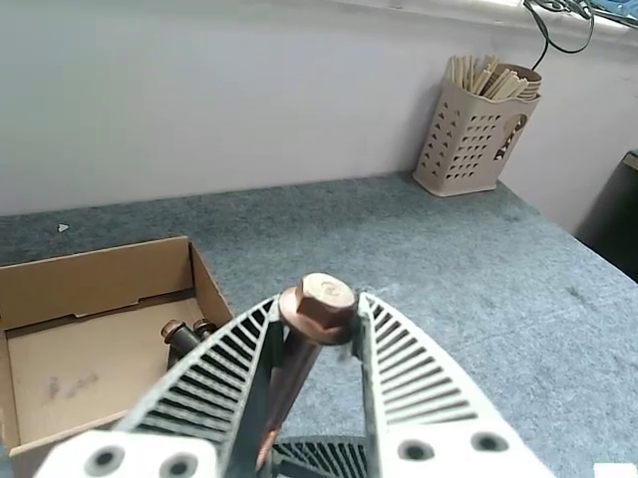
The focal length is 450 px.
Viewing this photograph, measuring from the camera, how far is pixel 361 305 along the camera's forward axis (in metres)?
0.113

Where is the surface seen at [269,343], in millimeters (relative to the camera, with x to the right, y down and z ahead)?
(-12, 26, 111)

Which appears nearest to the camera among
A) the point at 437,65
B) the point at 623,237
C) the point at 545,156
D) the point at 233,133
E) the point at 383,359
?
the point at 383,359

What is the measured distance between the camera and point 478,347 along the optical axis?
1.482 feet

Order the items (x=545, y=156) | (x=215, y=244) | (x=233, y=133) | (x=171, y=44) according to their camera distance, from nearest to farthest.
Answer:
(x=171, y=44) → (x=215, y=244) → (x=233, y=133) → (x=545, y=156)

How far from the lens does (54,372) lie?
33.3 centimetres

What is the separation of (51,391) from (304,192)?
37.6 cm

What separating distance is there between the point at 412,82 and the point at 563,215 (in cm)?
69.2

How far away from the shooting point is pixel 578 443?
38.7cm

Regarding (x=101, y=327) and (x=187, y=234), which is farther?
(x=187, y=234)

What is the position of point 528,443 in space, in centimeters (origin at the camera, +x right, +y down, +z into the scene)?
(17.4, 17.0, 37.5)

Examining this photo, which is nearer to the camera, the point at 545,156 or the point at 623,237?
the point at 545,156

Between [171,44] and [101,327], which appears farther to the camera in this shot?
[171,44]

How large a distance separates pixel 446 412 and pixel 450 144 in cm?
60.4

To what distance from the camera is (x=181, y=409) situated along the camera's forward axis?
3.30 inches

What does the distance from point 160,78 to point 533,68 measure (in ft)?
1.849

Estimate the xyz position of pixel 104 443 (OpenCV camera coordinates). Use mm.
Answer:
(-34, 33, 72)

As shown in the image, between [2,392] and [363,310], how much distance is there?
26.1cm

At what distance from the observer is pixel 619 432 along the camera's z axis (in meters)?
0.405

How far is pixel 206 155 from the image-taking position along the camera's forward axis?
1.731 feet

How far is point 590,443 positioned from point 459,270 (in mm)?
220

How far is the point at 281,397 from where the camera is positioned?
0.123 metres

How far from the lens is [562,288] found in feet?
1.851
